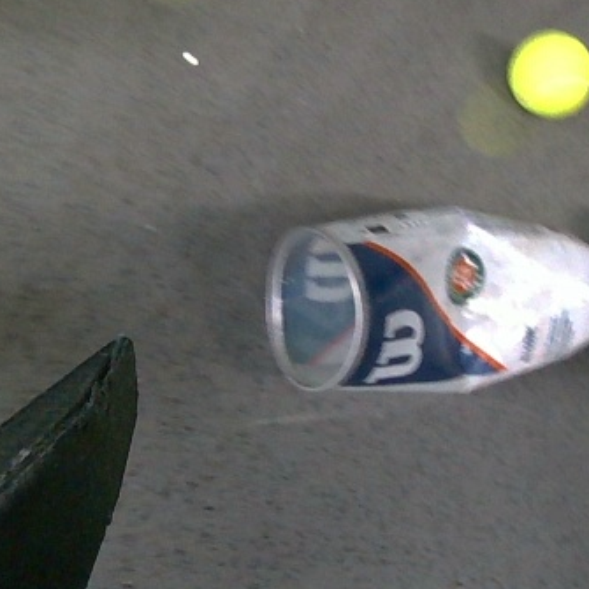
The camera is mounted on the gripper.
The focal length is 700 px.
Query: Robot, is the can under 60 cm from your finger tips? True or false?
Result: true
